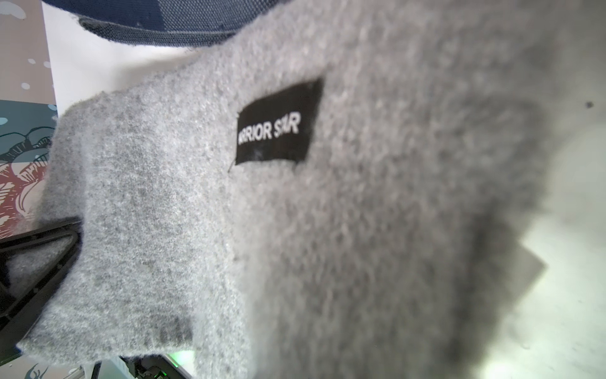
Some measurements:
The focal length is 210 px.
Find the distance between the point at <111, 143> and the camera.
15.5 centimeters
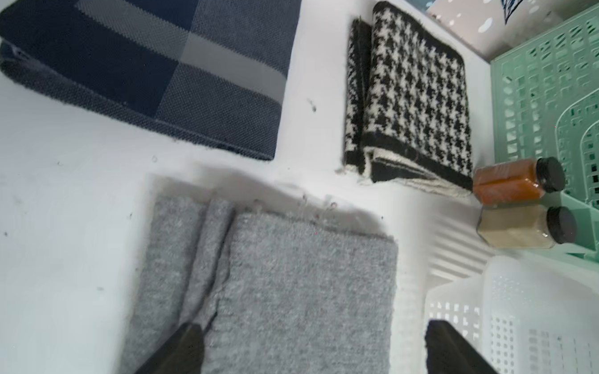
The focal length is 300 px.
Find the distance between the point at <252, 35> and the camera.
29.9 centimeters
